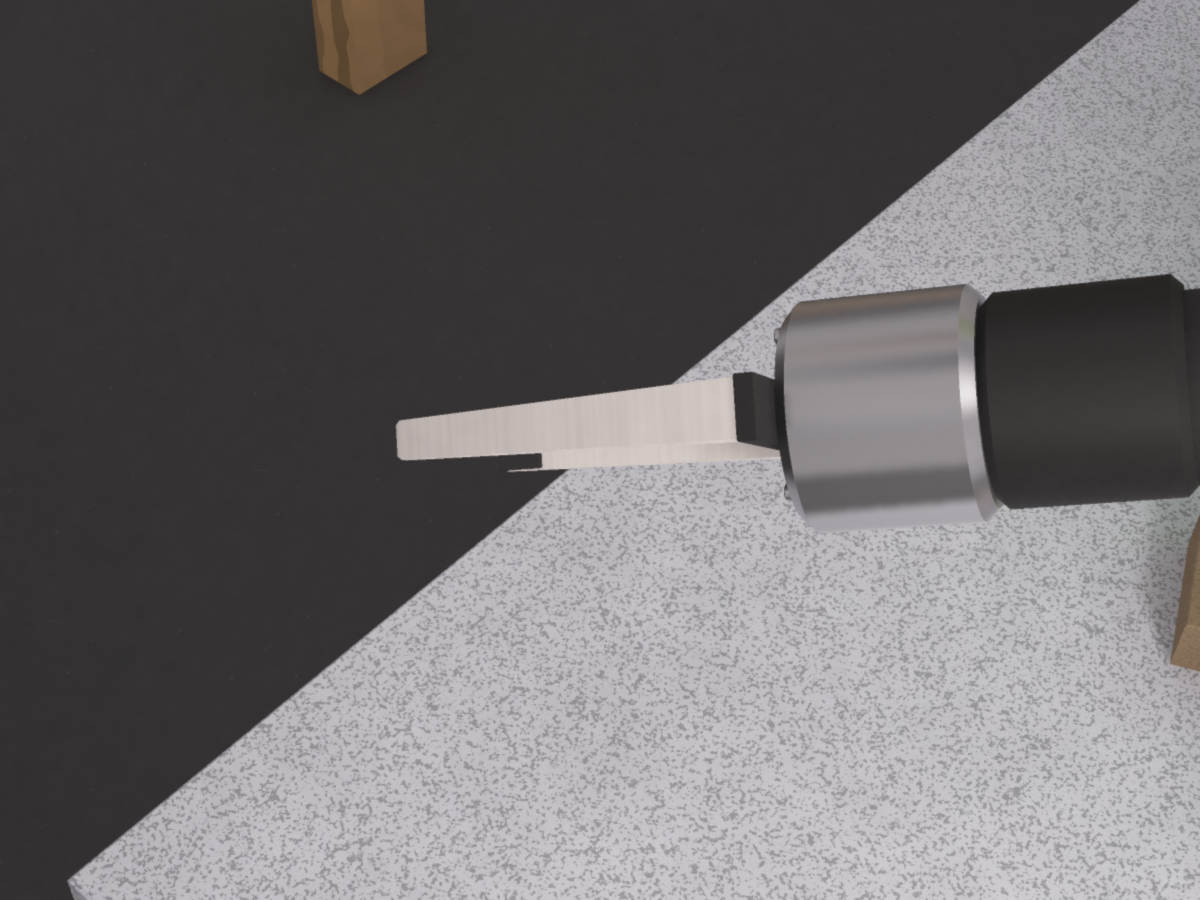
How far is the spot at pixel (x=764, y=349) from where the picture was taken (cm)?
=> 108.5
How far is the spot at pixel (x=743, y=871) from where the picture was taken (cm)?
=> 86.3
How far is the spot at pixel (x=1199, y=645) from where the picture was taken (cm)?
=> 92.8
